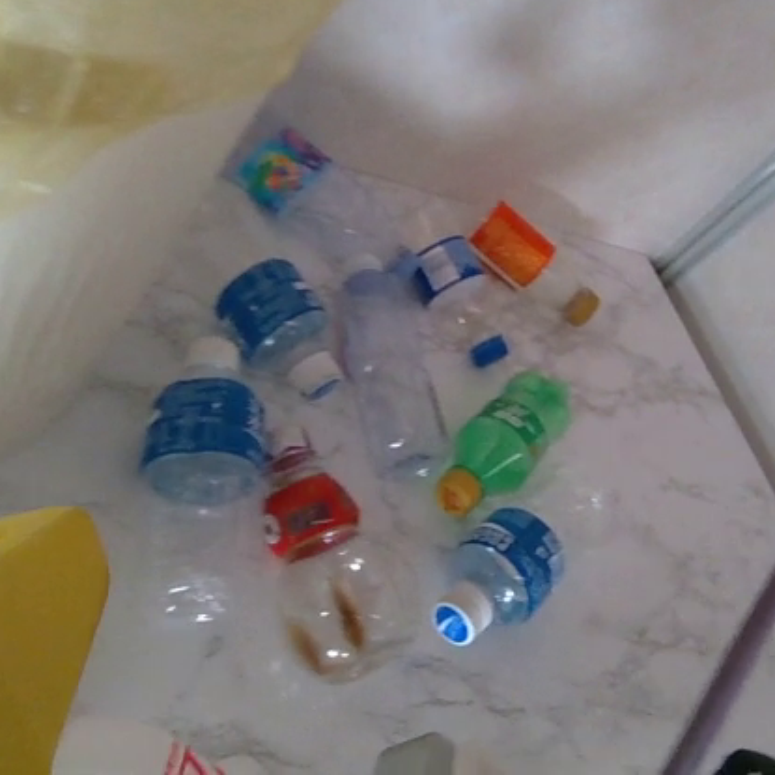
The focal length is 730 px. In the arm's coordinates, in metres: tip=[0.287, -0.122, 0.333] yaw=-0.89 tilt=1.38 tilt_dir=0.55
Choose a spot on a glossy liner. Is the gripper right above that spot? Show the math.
Glossy liner: at (38, 49)
Spot straight below the gripper: below the image
Offset right in the image ~ -0.097 m
Offset up in the image ~ 0.121 m
Image right, in the arm's axes = (cos(yaw), sin(yaw)) = (cos(-0.89), sin(-0.89)) = (0.629, -0.777)
Image up, in the arm's axes = (-sin(yaw), cos(yaw)) = (0.777, 0.629)
Move = offset right * image right + offset up * image up = -0.097 * (0.629, -0.777) + 0.121 * (0.777, 0.629) = (0.033, 0.151) m
New position = tip + move = (0.287, -0.122) + (0.033, 0.151) = (0.320, 0.029) m
Distance to move = sqrt(0.033**2 + 0.151**2) = 0.155 m
Lined up (within 0.02 m)? 0.155 >= 0.02, so no
